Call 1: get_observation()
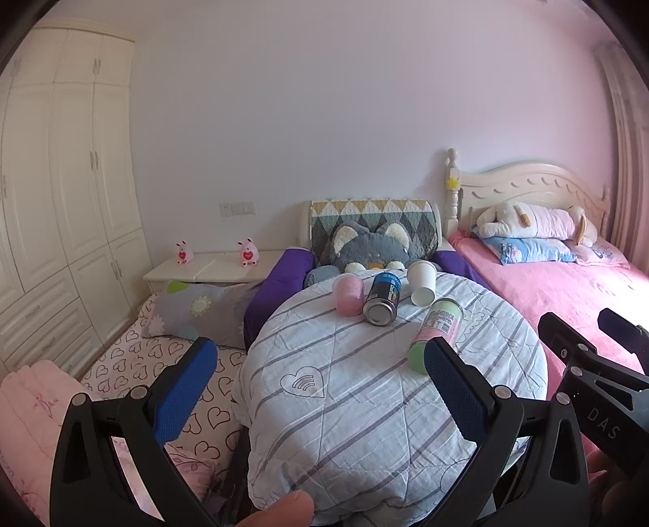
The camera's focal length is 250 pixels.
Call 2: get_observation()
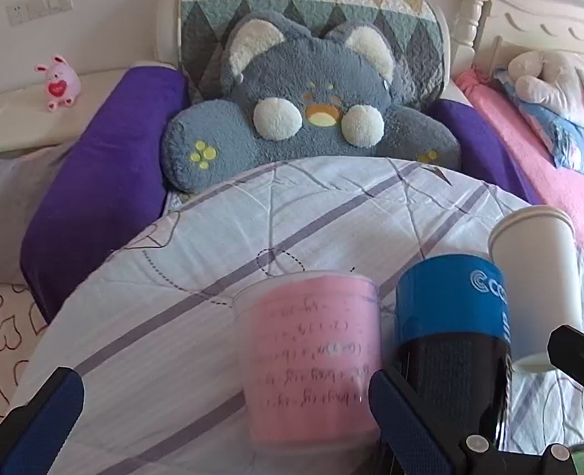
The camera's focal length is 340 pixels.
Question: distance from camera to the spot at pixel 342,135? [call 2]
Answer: Relative to the camera, the spot at pixel 342,135 sits at a depth of 27.2 in.

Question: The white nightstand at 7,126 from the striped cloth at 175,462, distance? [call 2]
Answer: A string stretched from the white nightstand at 7,126 to the striped cloth at 175,462 would measure 42.2 in.

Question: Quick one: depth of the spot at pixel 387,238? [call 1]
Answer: The estimated depth of the spot at pixel 387,238 from the camera is 44.2 in.

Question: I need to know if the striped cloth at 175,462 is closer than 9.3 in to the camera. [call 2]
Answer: Yes

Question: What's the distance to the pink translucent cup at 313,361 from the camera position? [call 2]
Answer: The camera depth at the pink translucent cup at 313,361 is 4.7 in.

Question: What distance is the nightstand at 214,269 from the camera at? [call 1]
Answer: The estimated depth of the nightstand at 214,269 from the camera is 55.2 in.

